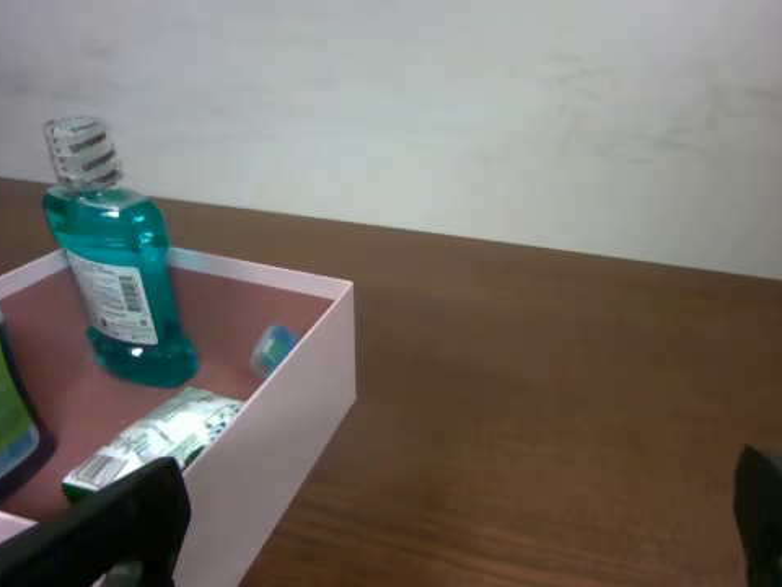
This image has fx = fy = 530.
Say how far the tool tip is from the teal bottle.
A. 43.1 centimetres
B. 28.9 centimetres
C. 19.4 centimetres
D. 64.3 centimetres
B. 28.9 centimetres
